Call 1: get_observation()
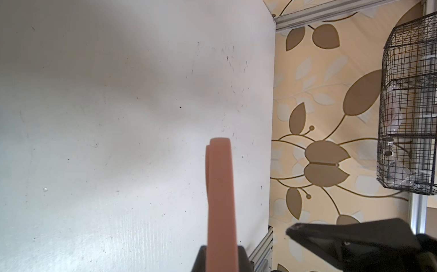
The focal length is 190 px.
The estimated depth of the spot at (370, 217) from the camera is 579 mm.
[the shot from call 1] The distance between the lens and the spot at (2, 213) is 143 mm.
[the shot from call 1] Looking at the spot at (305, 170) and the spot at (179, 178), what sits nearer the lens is the spot at (179, 178).
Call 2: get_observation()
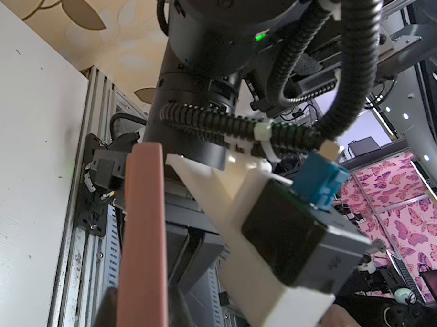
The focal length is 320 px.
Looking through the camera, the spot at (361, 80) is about 118 mm away.
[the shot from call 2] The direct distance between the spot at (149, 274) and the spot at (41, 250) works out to 449 mm.
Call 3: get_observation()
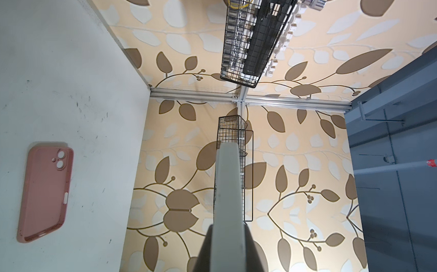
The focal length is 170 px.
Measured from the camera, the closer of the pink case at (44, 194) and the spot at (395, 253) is the pink case at (44, 194).
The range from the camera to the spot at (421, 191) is 2005 mm.
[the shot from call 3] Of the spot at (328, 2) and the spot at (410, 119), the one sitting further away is the spot at (410, 119).
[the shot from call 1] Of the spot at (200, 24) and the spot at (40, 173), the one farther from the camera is the spot at (200, 24).
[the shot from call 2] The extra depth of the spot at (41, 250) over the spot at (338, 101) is 315 mm.
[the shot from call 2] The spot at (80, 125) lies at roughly 616 mm from the camera.
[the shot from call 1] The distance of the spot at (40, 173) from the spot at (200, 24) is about 297 mm.
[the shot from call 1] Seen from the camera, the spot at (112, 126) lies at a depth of 213 mm.
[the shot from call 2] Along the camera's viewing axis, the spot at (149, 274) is 79 mm out.
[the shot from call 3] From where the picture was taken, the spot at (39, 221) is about 323 mm away.
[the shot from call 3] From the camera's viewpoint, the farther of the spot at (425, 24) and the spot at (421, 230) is the spot at (421, 230).
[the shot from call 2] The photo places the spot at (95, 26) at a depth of 676 mm.
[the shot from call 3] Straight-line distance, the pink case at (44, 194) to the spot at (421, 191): 3387 mm.
